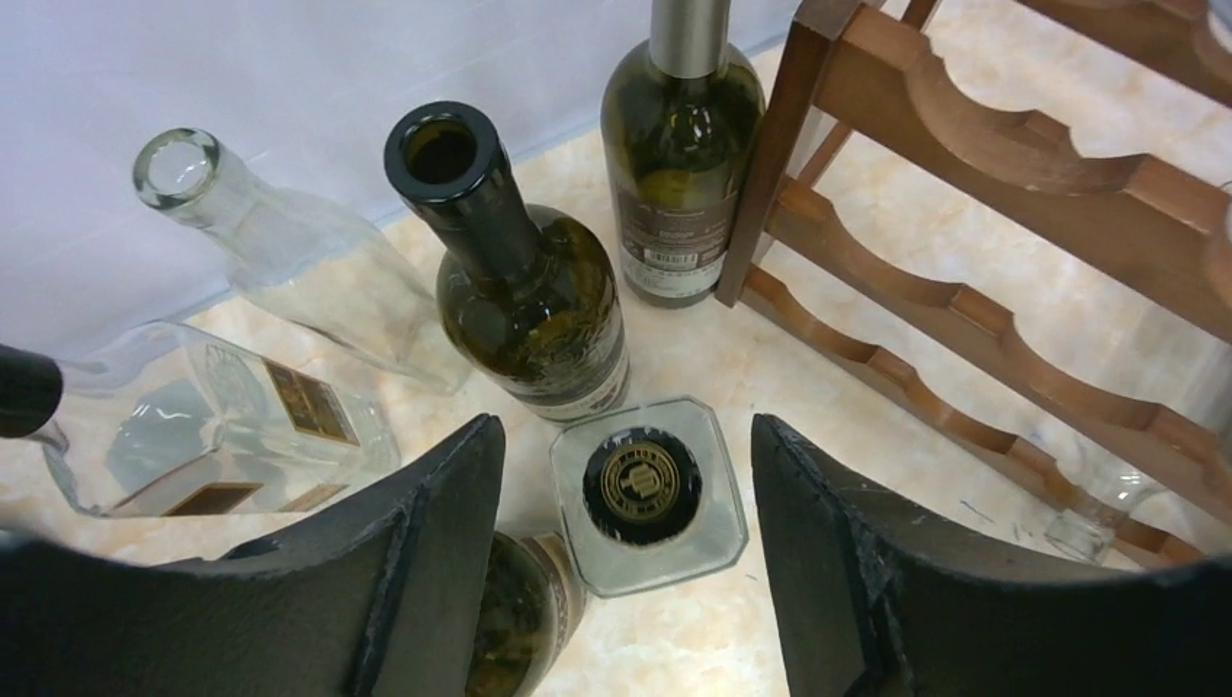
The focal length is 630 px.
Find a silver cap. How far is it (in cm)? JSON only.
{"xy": [690, 64], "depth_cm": 23.0}
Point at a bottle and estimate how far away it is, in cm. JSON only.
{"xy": [528, 301], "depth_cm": 23.3}
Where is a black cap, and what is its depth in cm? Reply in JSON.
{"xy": [32, 378], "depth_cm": 19.9}
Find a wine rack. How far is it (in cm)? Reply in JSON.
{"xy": [862, 68], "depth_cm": 19.6}
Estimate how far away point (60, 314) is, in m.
0.426
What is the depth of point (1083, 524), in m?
0.366
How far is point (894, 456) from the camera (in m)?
0.414
